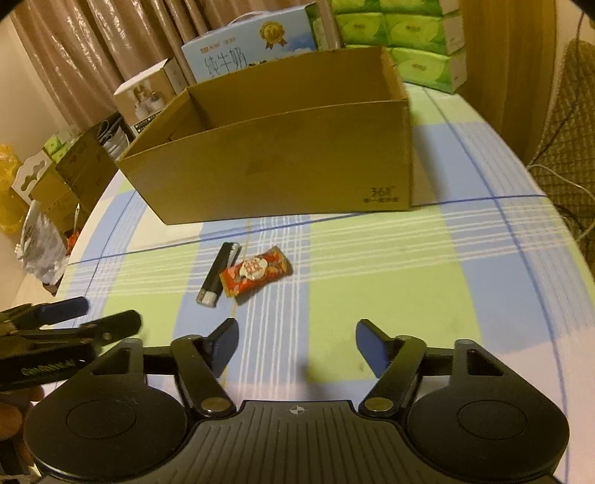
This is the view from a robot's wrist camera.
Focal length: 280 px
Along its longest axis, the red snack packet at (265, 267) measures 71 millimeters.
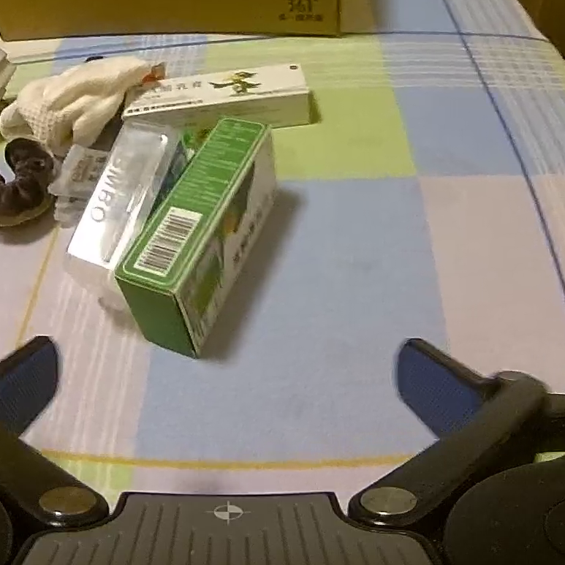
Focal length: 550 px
Along its longest axis, the green-and-white carton at (177, 272) measures 128 millimeters.
